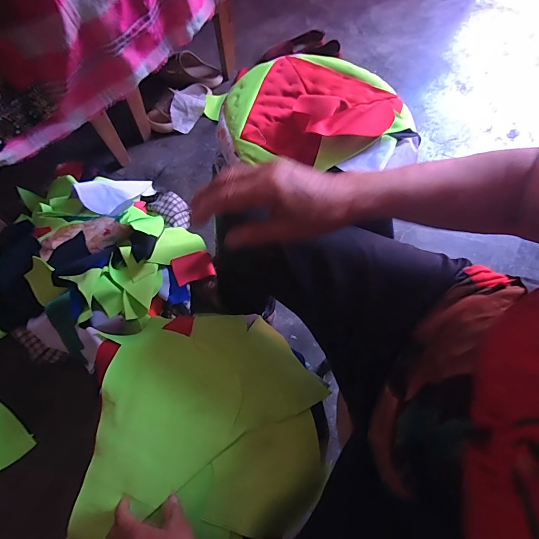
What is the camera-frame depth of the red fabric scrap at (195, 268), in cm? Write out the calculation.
Opposite edges: (173, 273), (212, 261)
True size across the line of sight ~ 9.4 cm
Apparent size = sqrt((212 - 173)**2 + (273 - 261)**2) = 41 px
Focal length ~ 360 px
Depth = focal length * true size / apparent size = 360 * 9.4 / 41 = 82.5 cm
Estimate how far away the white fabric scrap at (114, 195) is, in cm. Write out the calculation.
Opposite edges: (73, 186), (156, 192)
True size across the line of sight ~ 19.7 cm
Apparent size = sqrt((156 - 73)**2 + (192 - 186)**2) = 83 px
Depth = focal length * true size / apparent size = 360 * 19.7 / 83 = 85.4 cm
